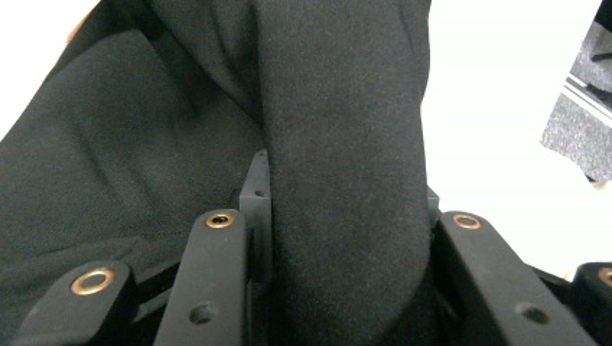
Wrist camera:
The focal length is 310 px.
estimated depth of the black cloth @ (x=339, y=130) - 7.6 centimetres
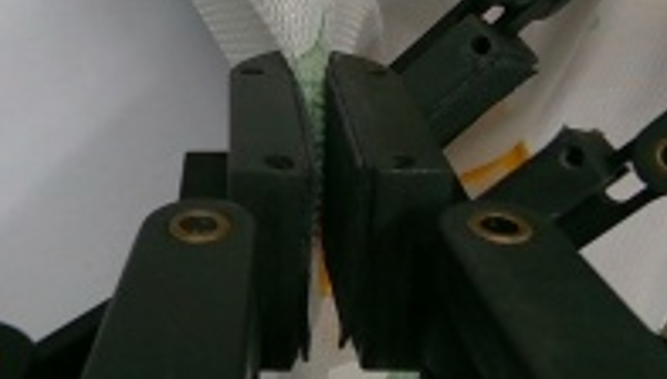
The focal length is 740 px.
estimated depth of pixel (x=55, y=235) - 14.7 centimetres
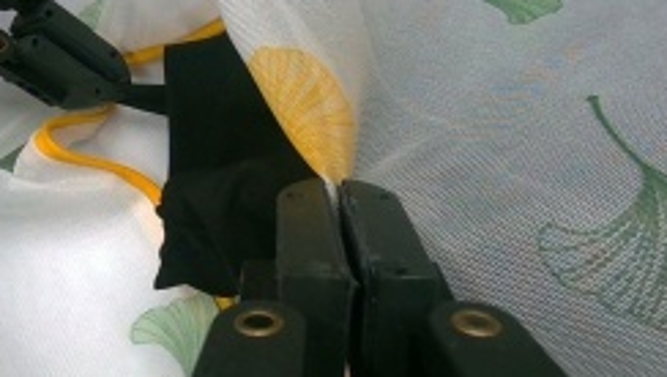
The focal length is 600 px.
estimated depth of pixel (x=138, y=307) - 19.9 centimetres
